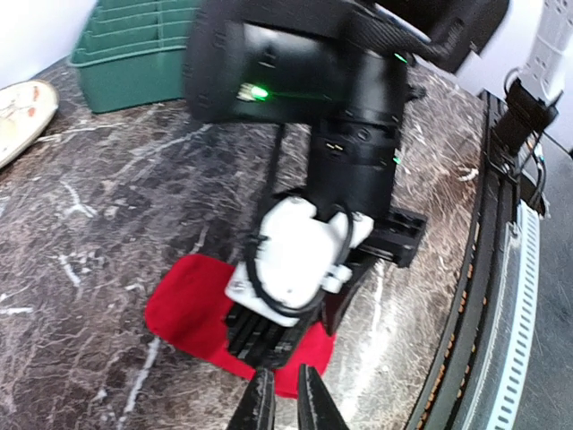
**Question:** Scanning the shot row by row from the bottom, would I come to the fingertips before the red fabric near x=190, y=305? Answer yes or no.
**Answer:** yes

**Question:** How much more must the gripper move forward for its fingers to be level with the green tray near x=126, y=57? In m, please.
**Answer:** 0.272 m

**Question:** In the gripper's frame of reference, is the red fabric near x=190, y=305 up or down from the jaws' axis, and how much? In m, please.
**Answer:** down 0.073 m

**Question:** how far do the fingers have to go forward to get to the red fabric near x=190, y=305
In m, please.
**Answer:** 0.120 m

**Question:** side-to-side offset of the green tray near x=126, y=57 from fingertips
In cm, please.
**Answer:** left 17.4 cm

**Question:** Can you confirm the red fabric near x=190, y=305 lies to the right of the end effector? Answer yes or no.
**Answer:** no

